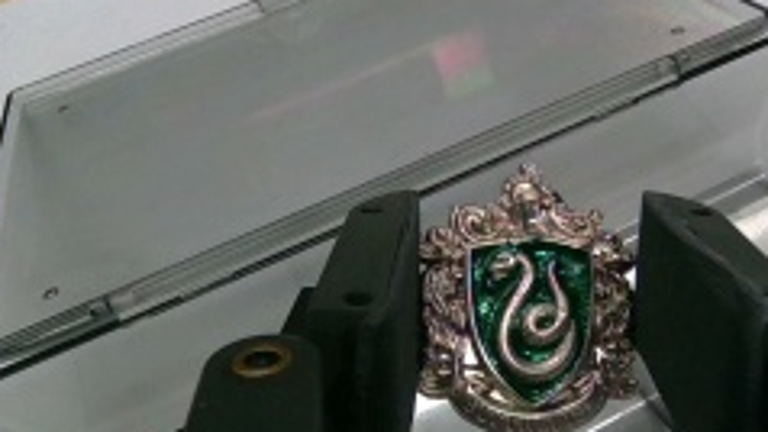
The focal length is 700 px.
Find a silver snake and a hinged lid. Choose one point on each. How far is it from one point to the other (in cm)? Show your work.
Silver snake: pixel (543, 324), depth ~ 9.7 cm
Hinged lid: pixel (192, 156), depth ~ 20.1 cm
Gap in the image plane ~ 9.9 cm
Depth gap = 20.1 - 9.7 = 10.4 cm
Distance = sqrt(gap in the image plane**2 + depth gap**2) = sqrt(9.9**2 + 10.4**2) = 14.4 cm
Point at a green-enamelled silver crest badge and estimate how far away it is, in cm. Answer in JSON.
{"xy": [524, 265], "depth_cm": 10.0}
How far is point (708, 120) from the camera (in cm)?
17.2
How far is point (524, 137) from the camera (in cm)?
14.3
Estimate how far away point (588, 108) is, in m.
0.145
